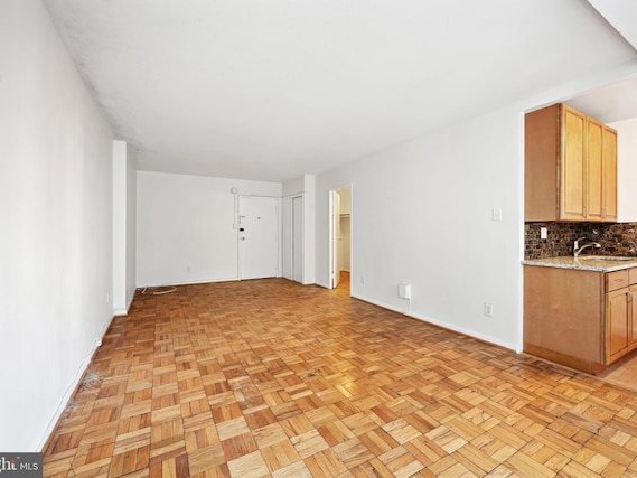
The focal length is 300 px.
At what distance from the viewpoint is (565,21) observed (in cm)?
159

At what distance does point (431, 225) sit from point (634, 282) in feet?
5.74

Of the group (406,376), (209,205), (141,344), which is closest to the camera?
(406,376)

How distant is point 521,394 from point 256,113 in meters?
3.11

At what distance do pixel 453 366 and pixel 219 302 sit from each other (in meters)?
3.32

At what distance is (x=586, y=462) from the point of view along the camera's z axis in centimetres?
136

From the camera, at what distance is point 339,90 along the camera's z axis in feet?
7.85

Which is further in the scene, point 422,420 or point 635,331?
point 635,331

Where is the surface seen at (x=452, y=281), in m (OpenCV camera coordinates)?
(1.46, 0.46, 3.18)

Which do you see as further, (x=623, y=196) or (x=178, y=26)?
(x=623, y=196)

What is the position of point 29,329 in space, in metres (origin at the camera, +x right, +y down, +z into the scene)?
(-1.31, 0.41, 1.37)

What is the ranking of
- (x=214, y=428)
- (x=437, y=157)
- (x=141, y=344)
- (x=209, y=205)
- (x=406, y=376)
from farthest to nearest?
1. (x=209, y=205)
2. (x=437, y=157)
3. (x=141, y=344)
4. (x=406, y=376)
5. (x=214, y=428)

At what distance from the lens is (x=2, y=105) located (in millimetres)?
1161

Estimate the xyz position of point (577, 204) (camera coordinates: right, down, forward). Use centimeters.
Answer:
(230, -31, 260)

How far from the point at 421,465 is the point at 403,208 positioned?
290 centimetres

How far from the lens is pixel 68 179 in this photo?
1984 millimetres

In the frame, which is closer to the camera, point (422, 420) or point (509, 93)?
point (422, 420)

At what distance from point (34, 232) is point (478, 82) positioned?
2955 millimetres

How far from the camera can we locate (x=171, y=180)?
5.81 metres

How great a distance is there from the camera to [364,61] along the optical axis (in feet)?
6.51

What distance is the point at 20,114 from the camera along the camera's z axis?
131 cm

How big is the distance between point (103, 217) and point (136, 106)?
119 centimetres

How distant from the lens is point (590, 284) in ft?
7.31
